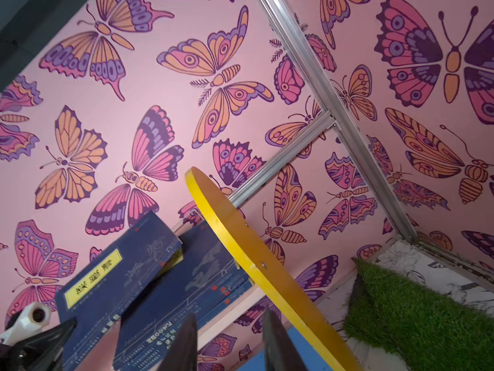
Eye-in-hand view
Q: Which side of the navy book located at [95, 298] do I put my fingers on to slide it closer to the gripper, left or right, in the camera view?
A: Left
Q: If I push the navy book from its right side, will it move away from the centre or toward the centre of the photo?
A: Away from the centre
